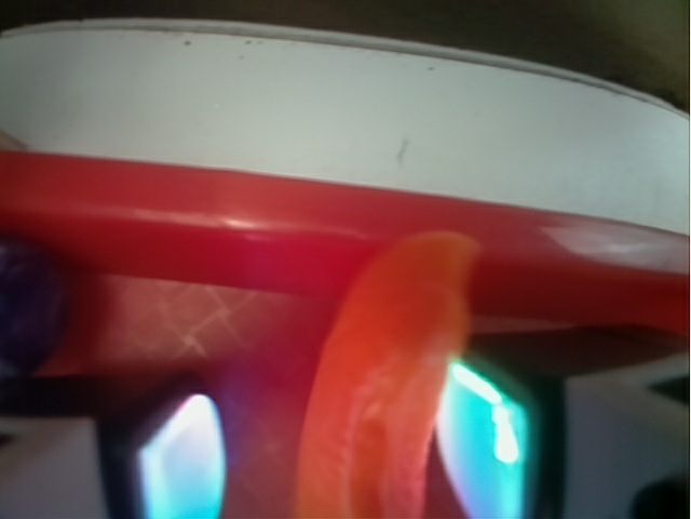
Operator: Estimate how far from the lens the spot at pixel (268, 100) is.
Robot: Approx. 7.4 cm
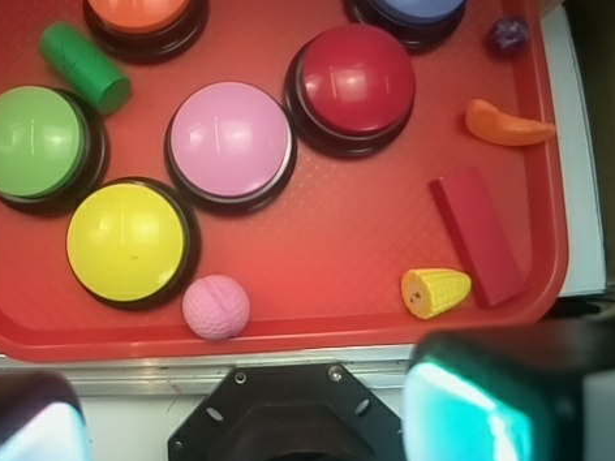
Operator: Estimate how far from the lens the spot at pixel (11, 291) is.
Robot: Approx. 26.0 cm
